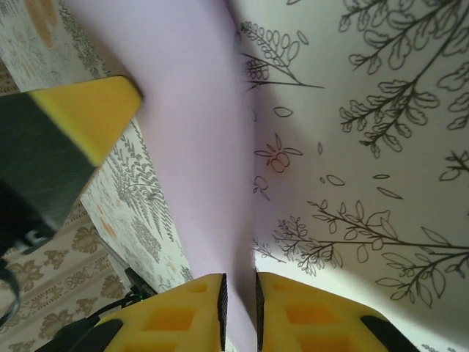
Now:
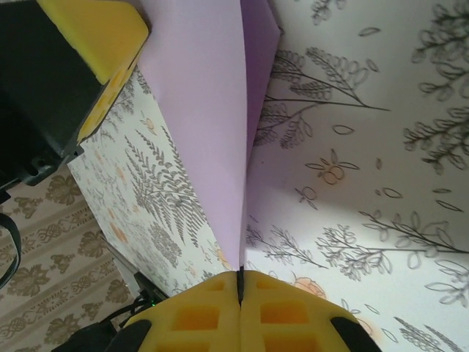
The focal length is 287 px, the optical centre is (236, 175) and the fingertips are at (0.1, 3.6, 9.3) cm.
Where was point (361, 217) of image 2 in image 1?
[310, 207]
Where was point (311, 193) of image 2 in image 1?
[262, 182]
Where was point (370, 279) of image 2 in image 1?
[324, 273]
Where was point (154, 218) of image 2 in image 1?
[134, 213]
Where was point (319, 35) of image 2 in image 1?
[250, 7]
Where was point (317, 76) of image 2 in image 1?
[254, 54]
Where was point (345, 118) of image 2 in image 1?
[284, 99]
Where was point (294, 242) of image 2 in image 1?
[253, 236]
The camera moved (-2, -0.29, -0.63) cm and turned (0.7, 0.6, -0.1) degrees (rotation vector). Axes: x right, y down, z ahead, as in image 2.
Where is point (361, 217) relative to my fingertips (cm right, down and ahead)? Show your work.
Match in image 1: (310, 207)
Lens distortion: small
With the camera's turn undone = (310, 207) rotated by (-0.7, -0.6, 0.1) degrees = (307, 211)
Parallax in x = 307 - 361 = -54 px
Pixels from centre = 307 - 236 = 71 px
Depth = (focal length * move right - pixels from centre * move ahead) / parallax = (287 * (-2) - 71 * (-0.63)) / (-54) = (-574 - (-44.73)) / (-54) = -529.27 / (-54) = 9.8 cm
Right of the camera = (x - centre x) * depth / focal length = (361 - 236) * 9.8 / 287 = 4.3 cm
Down from the camera = (y - centre y) * depth / focal length = (217 - 175) * 9.8 / 287 = 1.4 cm
From the fingertips = (right, down, depth) - fingertips = (4.3, 1.4, 9.8) - (0.1, 3.6, 9.3) = (4.2, -2.2, 0.5) cm
Would closing now pinch that exact spot? maybe
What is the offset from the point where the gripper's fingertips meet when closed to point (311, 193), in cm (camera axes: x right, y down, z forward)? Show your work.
Match in image 1: (262, 182)
Lens distortion: small
With the camera's turn undone = (262, 182) rotated by (-0.7, -0.6, 0.1) degrees = (259, 186)
Parallax in x = 259 - 311 = -52 px
Pixels from centre = 259 - 236 = 23 px
Depth = (focal length * move right - pixels from centre * move ahead) / parallax = (287 * (-2) - 23 * (-0.63)) / (-52) = (-574 - (-14.49)) / (-52) = -559.51 / (-52) = 10.8 cm
Right of the camera = (x - centre x) * depth / focal length = (311 - 236) * 10.8 / 287 = 2.8 cm
Down from the camera = (y - centre y) * depth / focal length = (193 - 175) * 10.8 / 287 = 0.7 cm
From the fingertips = (right, down, depth) - fingertips = (2.8, 0.7, 10.8) - (0.1, 3.6, 9.3) = (2.7, -2.9, 1.5) cm
Would closing now pinch that exact spot? no
